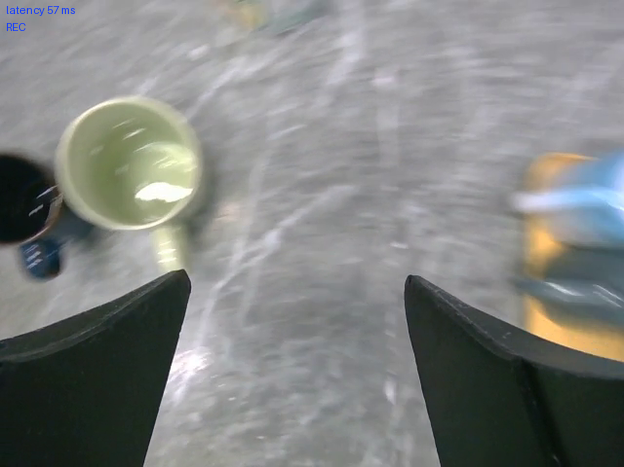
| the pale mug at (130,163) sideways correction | left: 6.1 inches |
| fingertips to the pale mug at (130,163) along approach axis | 6.9 inches |
